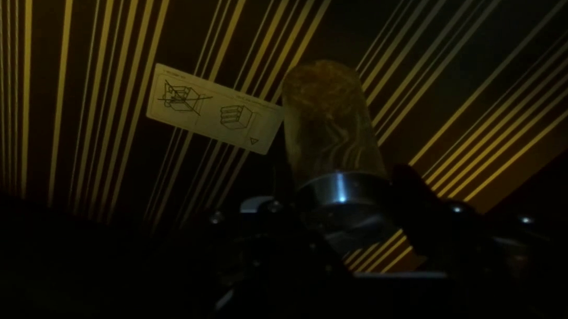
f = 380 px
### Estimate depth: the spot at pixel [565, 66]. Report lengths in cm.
The camera is 25.8 cm from the spot at pixel [565, 66].

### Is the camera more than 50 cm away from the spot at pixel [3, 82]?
no

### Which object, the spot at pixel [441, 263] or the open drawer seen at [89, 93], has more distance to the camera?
Looks like the open drawer seen at [89, 93].

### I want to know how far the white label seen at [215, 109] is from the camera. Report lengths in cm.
It's 29.0 cm away.

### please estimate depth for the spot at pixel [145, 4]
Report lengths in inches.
Somewhere near 9.4 in.

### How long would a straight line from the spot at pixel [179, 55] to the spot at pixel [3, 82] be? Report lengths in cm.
About 14.0 cm.

